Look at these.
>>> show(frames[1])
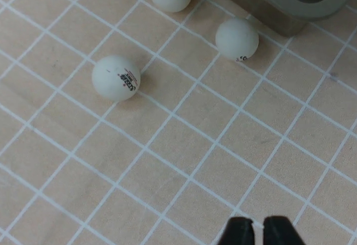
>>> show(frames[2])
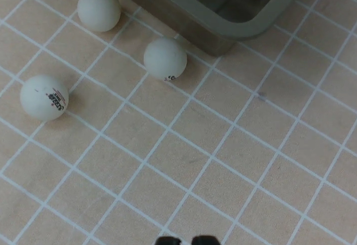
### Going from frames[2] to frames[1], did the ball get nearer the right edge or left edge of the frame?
right edge

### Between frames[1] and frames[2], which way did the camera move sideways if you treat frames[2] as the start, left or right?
left

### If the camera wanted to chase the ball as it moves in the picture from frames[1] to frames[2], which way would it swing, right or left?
left

